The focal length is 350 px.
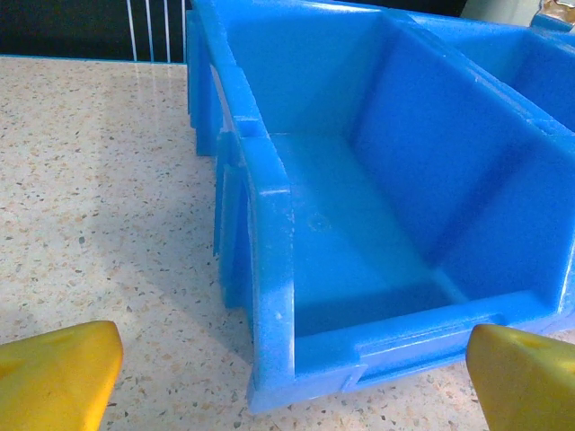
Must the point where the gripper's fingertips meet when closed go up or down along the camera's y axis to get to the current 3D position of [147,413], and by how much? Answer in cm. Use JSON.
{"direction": "down", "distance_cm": 5.3}

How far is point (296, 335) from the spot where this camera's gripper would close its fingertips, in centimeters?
10.0

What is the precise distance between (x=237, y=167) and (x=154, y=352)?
0.11 m

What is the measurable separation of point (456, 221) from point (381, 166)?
0.278 ft

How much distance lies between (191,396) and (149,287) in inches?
2.51

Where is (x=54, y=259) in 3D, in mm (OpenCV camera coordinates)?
(-131, 25, 195)

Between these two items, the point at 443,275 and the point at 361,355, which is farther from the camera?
the point at 443,275

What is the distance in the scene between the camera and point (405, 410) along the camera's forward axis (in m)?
0.17

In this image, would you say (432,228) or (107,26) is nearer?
(432,228)

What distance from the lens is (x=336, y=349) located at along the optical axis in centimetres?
13.0

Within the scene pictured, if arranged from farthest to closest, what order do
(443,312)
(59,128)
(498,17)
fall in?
1. (498,17)
2. (59,128)
3. (443,312)

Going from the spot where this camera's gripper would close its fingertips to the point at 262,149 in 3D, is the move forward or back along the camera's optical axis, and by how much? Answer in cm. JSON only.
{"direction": "forward", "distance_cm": 1.8}

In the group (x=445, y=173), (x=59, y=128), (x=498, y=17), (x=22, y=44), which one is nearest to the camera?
(x=445, y=173)

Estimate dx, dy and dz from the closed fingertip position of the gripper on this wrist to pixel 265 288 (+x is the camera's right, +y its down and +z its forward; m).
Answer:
(-0.008, -0.012, 0.014)

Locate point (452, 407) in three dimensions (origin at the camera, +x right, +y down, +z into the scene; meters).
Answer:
(0.084, 0.099, 0.177)

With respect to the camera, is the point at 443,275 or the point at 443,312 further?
the point at 443,275

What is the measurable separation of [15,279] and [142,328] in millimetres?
73

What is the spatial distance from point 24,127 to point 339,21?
0.830 ft

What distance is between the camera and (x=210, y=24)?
0.19 meters

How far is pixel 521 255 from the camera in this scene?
6.89 inches

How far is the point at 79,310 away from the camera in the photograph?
6.99 inches

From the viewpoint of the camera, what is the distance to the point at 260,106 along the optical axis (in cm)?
29.0

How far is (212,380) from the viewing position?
0.544ft

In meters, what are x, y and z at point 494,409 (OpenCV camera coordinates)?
(0.049, 0.046, 0.082)

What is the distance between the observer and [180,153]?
27.8 centimetres

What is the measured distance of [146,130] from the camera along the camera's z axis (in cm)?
29.2

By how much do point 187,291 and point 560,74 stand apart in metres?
0.34
